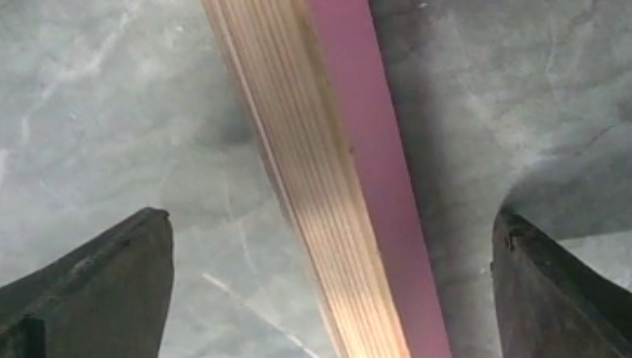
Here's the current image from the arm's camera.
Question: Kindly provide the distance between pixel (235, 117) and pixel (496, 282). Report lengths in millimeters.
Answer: Approx. 58 millimeters.

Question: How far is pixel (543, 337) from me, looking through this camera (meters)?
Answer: Approx. 0.106 meters.

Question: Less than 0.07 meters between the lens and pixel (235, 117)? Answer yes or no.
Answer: No.

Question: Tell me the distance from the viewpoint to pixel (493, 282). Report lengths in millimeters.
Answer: Approx. 148 millimeters.

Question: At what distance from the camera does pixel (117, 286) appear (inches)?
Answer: Approx. 4.7 inches.

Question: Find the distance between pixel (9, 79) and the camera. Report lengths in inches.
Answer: Approx. 6.5 inches.

